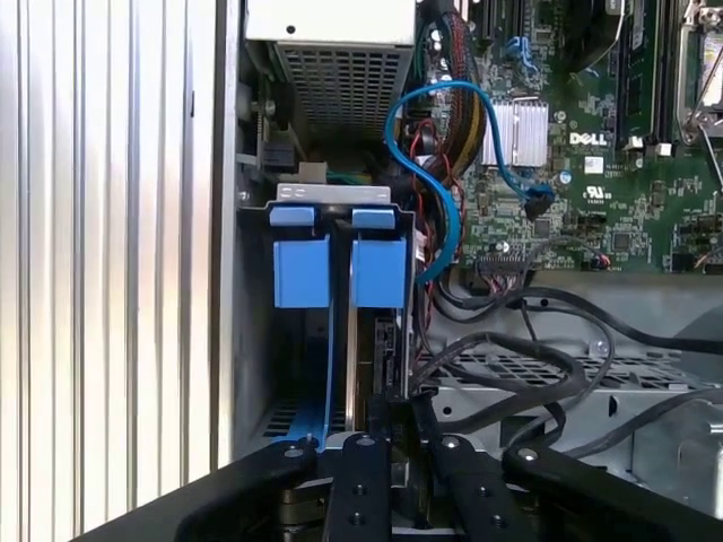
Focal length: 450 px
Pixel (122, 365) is 0.0 inches above the table.
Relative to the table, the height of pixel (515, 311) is 1.2 inches.
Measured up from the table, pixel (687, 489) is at 6.3 inches.
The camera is 13.4 inches above the table.
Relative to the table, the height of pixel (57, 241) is 0.0 inches.
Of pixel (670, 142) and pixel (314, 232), pixel (670, 142) is lower.
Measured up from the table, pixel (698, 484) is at 6.5 inches.
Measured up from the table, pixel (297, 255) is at 6.5 inches.
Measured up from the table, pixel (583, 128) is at 1.6 inches.
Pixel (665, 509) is 10.5 inches above the table.
